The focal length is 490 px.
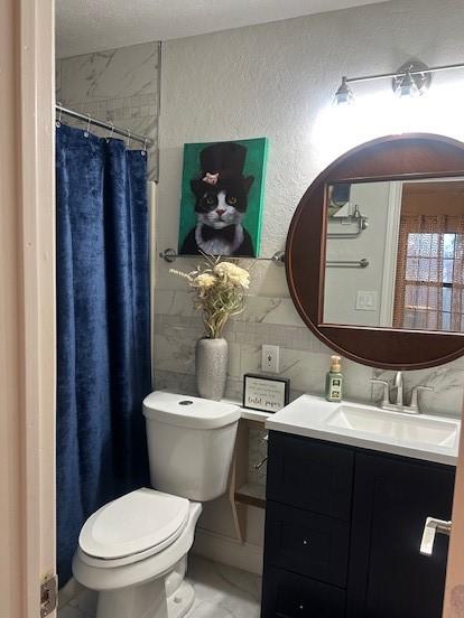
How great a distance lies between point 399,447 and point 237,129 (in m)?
1.46

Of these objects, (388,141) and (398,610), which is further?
(388,141)

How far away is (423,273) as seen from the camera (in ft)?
6.07

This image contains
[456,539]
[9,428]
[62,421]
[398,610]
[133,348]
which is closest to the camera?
[456,539]

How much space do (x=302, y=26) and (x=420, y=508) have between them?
6.05 feet

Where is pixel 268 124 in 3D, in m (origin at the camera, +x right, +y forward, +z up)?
(0.15, 2.09, 0.78)

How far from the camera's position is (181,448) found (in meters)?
1.97

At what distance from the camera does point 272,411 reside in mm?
2042

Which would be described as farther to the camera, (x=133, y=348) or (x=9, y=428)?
(x=133, y=348)

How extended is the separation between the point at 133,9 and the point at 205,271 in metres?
1.09

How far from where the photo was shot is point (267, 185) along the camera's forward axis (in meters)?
2.11

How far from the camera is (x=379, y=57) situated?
188cm

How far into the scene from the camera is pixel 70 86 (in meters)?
2.53

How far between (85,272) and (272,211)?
2.69ft

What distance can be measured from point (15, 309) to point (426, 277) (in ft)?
5.14

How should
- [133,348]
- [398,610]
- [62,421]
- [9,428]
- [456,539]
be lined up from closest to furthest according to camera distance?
1. [456,539]
2. [9,428]
3. [398,610]
4. [62,421]
5. [133,348]

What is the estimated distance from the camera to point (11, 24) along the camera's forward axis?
64 cm

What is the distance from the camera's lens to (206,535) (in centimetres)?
234

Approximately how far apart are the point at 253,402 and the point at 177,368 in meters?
0.47

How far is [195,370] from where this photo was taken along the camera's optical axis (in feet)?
7.52

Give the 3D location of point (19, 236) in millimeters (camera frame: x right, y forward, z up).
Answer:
(-286, 661, 97)

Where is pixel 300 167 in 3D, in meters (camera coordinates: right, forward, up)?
(0.28, 2.04, 0.58)
